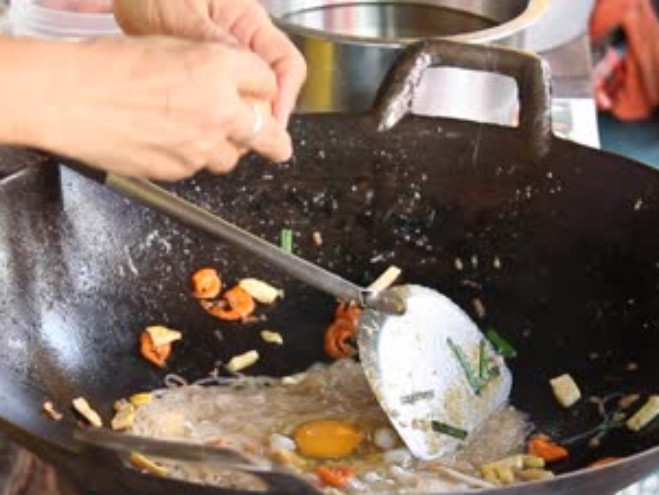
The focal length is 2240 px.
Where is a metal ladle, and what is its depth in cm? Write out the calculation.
Location: (390, 331)
Edge pixels: (62, 160), (491, 410)
Span in pixels = √((491 − 62)² + (410 − 160)²) = 497 px
True span ≈ 29.4 cm
Distance from the camera = focal length × true span ÷ span in pixels = 2240 × 29.4 ÷ 497 = 132.5 cm
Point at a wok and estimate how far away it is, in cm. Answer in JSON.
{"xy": [373, 213], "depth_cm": 141.7}
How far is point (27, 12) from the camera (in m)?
1.653
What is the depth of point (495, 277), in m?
1.407
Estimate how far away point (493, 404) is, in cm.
134.9
